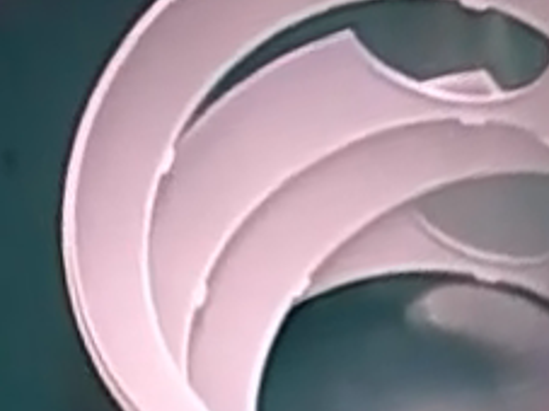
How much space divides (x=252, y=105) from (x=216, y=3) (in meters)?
0.034

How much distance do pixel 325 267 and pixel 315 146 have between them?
0.121ft

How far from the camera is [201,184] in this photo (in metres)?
0.355

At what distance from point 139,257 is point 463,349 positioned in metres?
0.118

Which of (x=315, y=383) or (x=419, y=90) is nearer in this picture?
(x=419, y=90)

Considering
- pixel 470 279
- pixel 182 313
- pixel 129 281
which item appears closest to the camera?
pixel 129 281

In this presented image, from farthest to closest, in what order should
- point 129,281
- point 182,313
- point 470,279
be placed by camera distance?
point 470,279 > point 182,313 > point 129,281

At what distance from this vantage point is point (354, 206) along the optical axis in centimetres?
38.0

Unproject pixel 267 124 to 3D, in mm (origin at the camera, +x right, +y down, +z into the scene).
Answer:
(-2, -18, 360)

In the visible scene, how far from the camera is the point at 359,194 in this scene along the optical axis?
379 mm

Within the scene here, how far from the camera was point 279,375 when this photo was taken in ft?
1.345

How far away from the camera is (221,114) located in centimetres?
35.2

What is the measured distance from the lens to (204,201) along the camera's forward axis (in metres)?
0.357

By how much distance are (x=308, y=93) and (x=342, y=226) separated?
3.7cm

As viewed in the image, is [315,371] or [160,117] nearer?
[160,117]

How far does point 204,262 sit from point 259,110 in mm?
36

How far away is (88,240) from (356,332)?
111 mm

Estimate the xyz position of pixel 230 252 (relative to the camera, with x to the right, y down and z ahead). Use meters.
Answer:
(-0.010, 0.011, 0.363)

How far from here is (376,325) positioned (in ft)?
1.331

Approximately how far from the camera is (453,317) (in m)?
0.409

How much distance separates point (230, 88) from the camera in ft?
1.152

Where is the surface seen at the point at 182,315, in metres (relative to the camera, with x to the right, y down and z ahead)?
(-0.020, 0.024, 0.353)

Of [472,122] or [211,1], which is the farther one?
[472,122]
